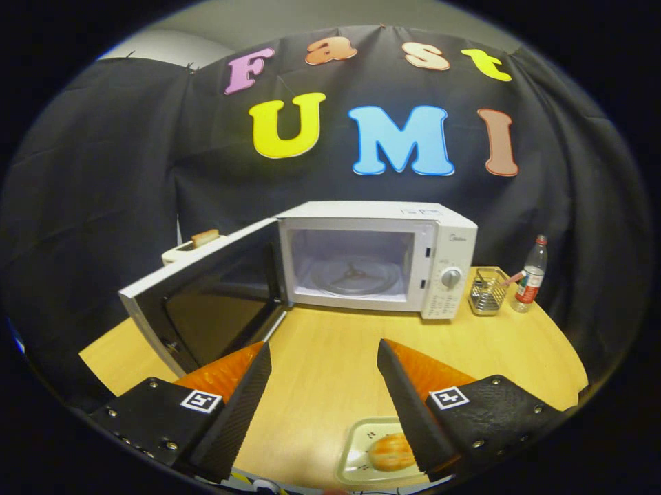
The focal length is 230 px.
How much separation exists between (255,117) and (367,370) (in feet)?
3.292

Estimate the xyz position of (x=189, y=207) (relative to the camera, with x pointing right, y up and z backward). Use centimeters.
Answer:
(-64.4, 21.6, -87.5)

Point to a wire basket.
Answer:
[489, 291]

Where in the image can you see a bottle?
[531,275]

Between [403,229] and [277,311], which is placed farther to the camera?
[277,311]

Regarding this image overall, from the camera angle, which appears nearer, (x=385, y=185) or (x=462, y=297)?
(x=462, y=297)

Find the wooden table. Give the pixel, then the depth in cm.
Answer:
[325, 371], 31.9 cm

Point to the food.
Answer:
(390, 451)

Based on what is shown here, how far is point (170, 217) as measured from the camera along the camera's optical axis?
0.841 metres

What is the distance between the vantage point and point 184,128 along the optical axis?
75.6cm

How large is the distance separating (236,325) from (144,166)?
0.908 m

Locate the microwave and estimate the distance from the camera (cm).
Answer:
(377,257), 64.2 cm

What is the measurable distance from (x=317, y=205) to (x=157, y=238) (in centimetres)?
74.1

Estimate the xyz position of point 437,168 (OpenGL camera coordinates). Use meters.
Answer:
(0.357, 0.307, -0.651)

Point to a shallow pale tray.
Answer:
[353,454]

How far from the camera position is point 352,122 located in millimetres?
676

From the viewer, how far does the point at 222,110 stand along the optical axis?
0.738 meters

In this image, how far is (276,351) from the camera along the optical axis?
368mm

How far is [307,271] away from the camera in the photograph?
1.908 ft

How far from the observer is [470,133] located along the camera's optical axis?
56.3cm

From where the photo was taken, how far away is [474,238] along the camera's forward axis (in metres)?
0.340

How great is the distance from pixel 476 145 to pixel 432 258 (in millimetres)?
559

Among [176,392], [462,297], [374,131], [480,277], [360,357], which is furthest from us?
[374,131]
